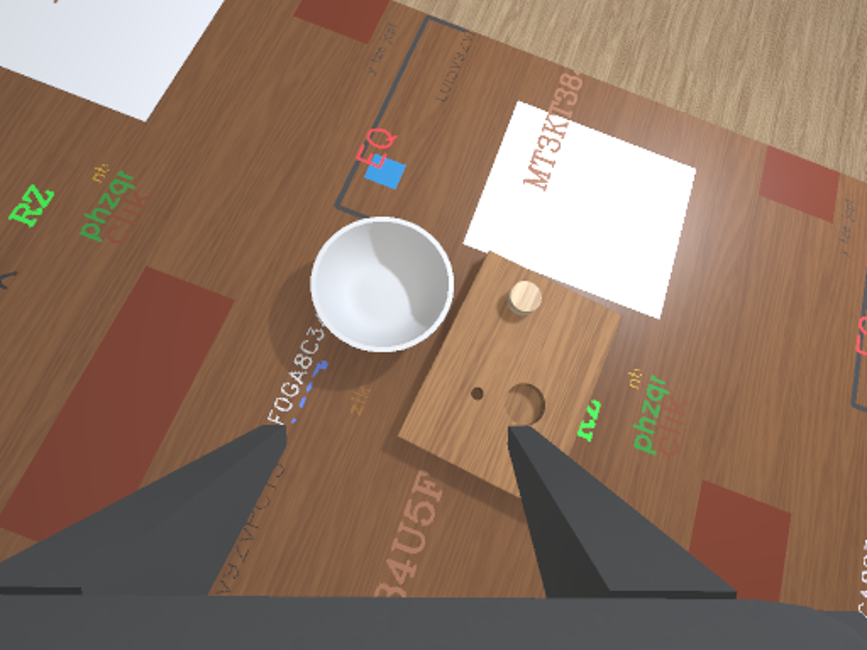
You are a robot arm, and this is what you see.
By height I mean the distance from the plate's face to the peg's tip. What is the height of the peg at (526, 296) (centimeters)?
0.9

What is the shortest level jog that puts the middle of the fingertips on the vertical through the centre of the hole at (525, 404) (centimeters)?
7.8

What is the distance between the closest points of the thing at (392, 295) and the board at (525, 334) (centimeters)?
1.2

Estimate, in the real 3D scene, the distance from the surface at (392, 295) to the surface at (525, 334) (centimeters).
8.8

